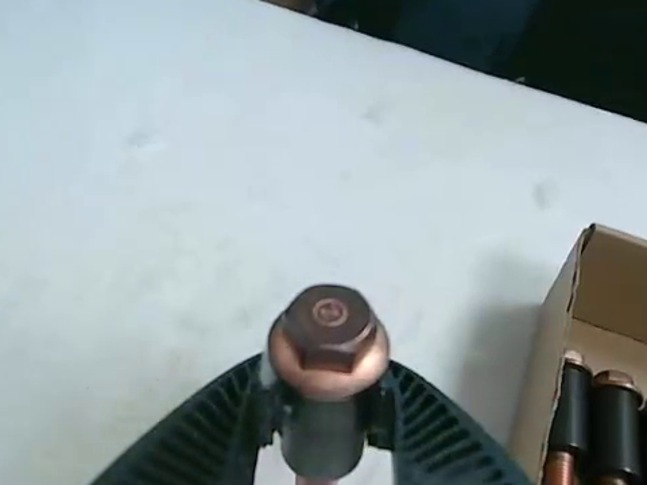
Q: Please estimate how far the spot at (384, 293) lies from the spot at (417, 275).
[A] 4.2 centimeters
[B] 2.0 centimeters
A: [B]
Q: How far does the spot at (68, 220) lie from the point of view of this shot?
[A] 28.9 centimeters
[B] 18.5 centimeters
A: [A]
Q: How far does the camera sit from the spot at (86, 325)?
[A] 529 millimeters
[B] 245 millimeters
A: [B]
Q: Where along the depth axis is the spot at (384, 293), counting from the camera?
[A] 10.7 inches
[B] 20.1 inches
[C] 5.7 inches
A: [A]
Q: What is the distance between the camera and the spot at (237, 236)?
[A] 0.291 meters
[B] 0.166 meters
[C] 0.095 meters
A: [A]
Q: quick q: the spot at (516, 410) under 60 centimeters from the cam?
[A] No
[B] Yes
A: [B]
